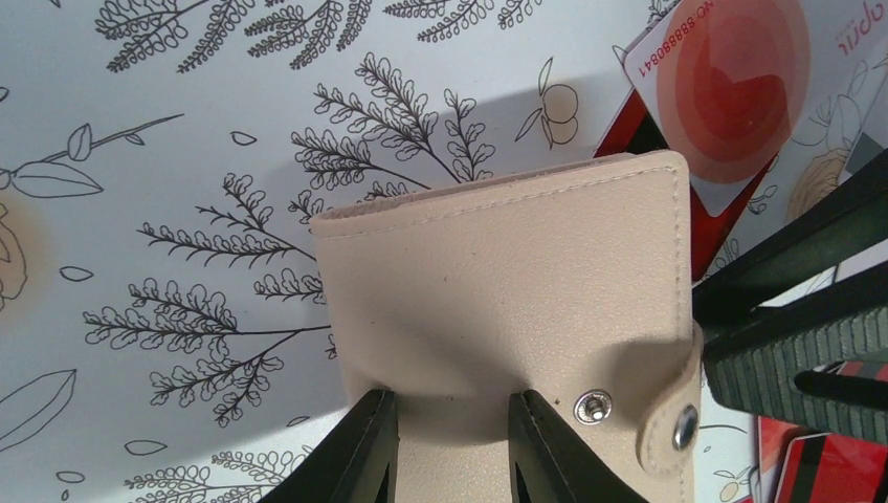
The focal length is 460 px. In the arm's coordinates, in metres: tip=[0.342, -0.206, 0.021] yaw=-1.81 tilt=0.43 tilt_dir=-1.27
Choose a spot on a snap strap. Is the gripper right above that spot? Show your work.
Snap strap: pixel (669, 420)
Going straight down, the gripper lands at: (454, 414)
Offset right in the picture ≈ 0.042 m
Offset up in the picture ≈ -0.002 m
Picture right, in the arm's axes = (cos(yaw), sin(yaw)) = (cos(-1.81), sin(-1.81)) = (-0.237, -0.972)
Picture up, in the arm's axes = (-sin(yaw), cos(yaw)) = (0.972, -0.237)
Move = offset right × picture right + offset up × picture up = 0.042 × (-0.237, -0.972) + (-0.002) × (0.972, -0.237) = (-0.012, -0.040) m
Target = tip + move = (0.342, -0.206) + (-0.012, -0.040) = (0.330, -0.246) m
Distance to move = √((-0.012)² + (-0.040)²) = 0.042 m
Lined up (within 0.02 m)? 0.042 ≥ 0.02, so no
